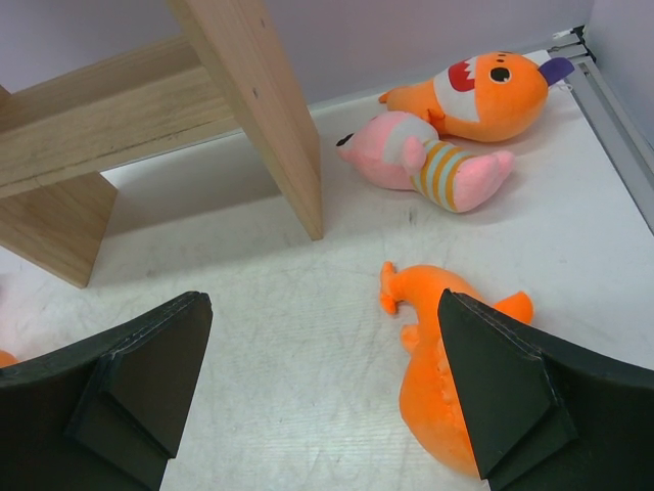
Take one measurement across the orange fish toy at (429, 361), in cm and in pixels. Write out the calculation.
Real size ≈ 16.9 cm
Edges: (427, 451), (432, 266)
Apparent size = √((432 - 427)² + (451 - 266)²) = 185 px
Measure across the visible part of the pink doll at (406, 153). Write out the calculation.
Real size ≈ 18.2 cm
Edges: (353, 133), (497, 189)
Apparent size = √((497 - 353)² + (189 - 133)²) = 155 px
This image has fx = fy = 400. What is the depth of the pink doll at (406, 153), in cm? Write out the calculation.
Distance from the camera = focal length × real size / apparent size = 400 × 18.2 / 155 = 47.0 cm
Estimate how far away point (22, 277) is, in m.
0.680
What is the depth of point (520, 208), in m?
0.463
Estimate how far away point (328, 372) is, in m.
0.431
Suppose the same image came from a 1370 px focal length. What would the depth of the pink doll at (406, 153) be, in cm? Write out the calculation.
Distance from the camera = focal length × real size / apparent size = 1370 × 18.2 / 155 = 160.9 cm
